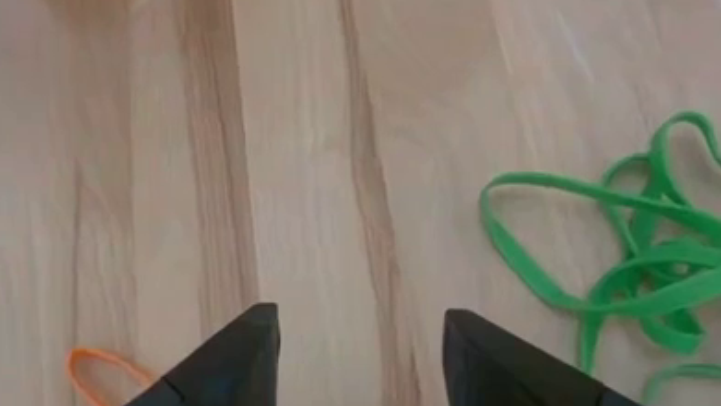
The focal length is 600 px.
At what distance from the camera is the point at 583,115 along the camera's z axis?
0.19 metres

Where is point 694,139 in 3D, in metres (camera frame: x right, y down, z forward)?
(0.098, -0.019, 0.186)

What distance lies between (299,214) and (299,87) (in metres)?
0.05

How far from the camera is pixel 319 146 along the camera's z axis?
209mm

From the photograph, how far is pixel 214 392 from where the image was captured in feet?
0.23

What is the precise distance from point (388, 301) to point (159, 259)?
8.4cm

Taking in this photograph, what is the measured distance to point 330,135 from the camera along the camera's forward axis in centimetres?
21.0

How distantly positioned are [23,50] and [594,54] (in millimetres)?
230

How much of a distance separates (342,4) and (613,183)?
0.11m

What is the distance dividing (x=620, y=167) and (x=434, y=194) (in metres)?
0.06

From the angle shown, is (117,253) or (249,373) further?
(117,253)

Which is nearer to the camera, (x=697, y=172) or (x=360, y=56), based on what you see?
(x=697, y=172)

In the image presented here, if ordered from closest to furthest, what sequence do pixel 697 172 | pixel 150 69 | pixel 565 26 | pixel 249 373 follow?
pixel 249 373 < pixel 697 172 < pixel 565 26 < pixel 150 69

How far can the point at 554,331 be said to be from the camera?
17.6 centimetres

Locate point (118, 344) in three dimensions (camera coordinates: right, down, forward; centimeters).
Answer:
(-8.5, 4.9, 20.1)

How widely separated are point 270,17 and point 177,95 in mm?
46

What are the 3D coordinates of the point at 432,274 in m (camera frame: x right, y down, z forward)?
(0.022, 0.022, 0.188)

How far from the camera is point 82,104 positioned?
0.778 feet

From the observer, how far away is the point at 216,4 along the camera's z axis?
0.24 meters

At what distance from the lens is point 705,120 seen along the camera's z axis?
180mm

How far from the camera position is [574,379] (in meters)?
0.08

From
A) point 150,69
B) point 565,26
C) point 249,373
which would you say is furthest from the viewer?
point 150,69

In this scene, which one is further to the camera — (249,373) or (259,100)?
(259,100)
